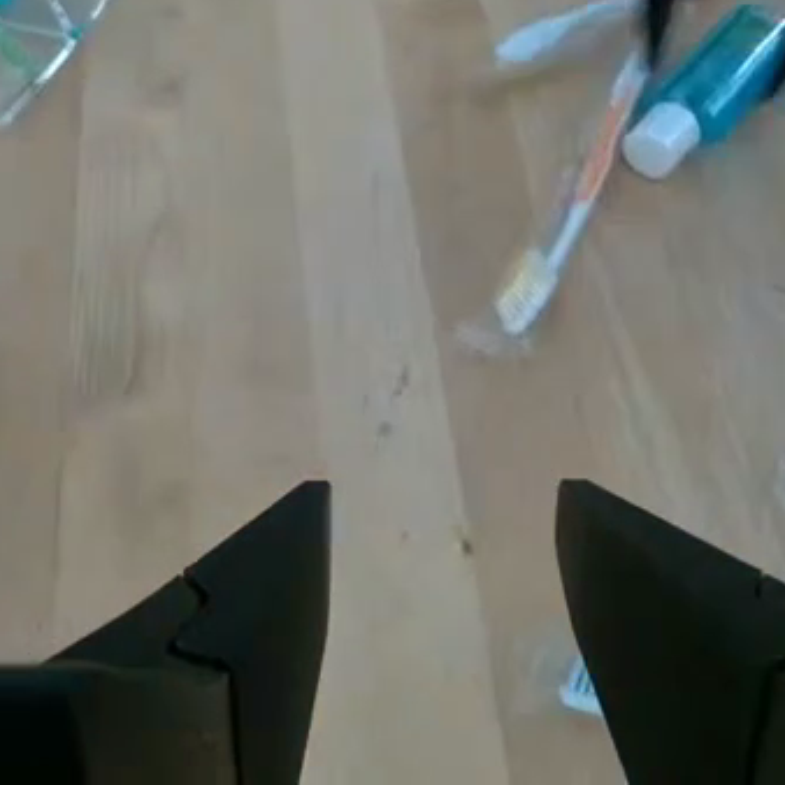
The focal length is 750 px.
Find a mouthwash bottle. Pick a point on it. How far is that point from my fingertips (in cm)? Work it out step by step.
Where the fingertips would meet: at (440, 506), depth ≈ 11.0 cm
Mouthwash bottle: at (714, 89), depth ≈ 29.3 cm
Ahead = object depth − fingertip depth = 29.3 − 11.0 = 18.3 cm
Right of the fingertips ≈ 12.5 cm
Down from the fingertips ≈ -13.1 cm
Straight-line distance = √(ahead² + right² + down²) = √(18.3² + 12.5² + (-13.1)²) = 25.7 cm
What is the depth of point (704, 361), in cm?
26.9
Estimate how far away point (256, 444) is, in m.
0.269
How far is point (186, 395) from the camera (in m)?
0.279
